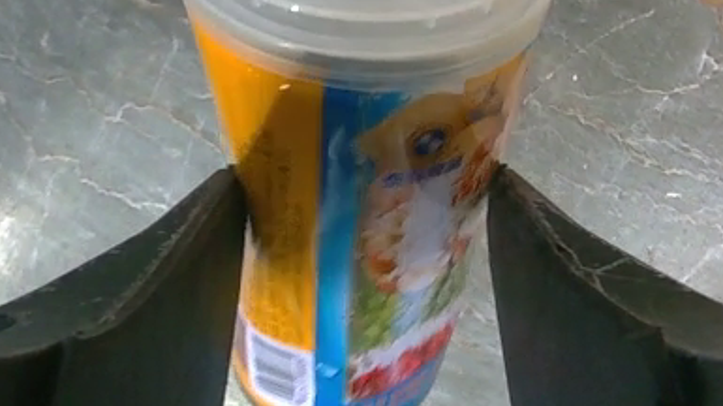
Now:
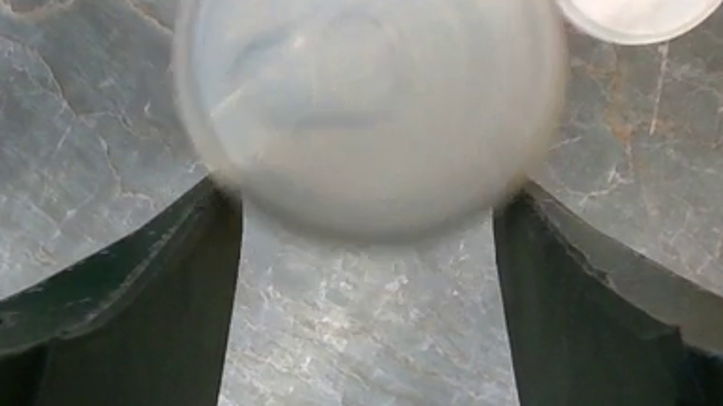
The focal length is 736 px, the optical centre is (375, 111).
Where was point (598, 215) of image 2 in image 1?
[685, 119]
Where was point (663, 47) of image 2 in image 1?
out of view
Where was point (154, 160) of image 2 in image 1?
[69, 110]
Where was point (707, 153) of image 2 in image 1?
out of view
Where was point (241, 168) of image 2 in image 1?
moved
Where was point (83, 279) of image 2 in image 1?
on the gripper
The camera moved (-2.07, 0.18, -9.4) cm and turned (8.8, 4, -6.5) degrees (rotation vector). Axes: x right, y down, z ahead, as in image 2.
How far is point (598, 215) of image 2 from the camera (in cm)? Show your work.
In image 1: (685, 119)
Lens distortion: small
Without the rotation = (685, 119) rotated by (-8.8, -4, 6.5) degrees = (622, 263)
Parallax in y = 263 - 215 = 48 px
Pixels from centre = 263 - 111 = 152 px
Depth = (focal length × move down - pixels from centre × move ahead) / parallax = (736 × 0.18 - 152 × (-9.4)) / 48 = (132.48 - (-1428.8)) / 48 = 1561.28 / 48 = 32.5 cm
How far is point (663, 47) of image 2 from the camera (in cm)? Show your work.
In image 1: out of view, so can't triangulate
Depth ≈ 30.9 cm
